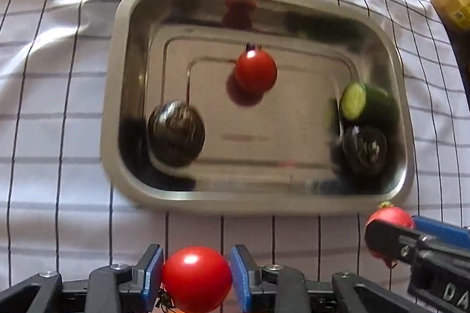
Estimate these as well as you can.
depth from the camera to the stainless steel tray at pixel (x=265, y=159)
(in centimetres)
The stainless steel tray at pixel (x=265, y=159) sits about 25.4 cm away.
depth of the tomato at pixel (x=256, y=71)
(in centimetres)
The tomato at pixel (x=256, y=71) sits about 23.6 cm away.
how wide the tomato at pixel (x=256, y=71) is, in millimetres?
About 36 mm across.
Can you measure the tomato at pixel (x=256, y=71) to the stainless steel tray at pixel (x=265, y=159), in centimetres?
The distance is about 7.0 cm.
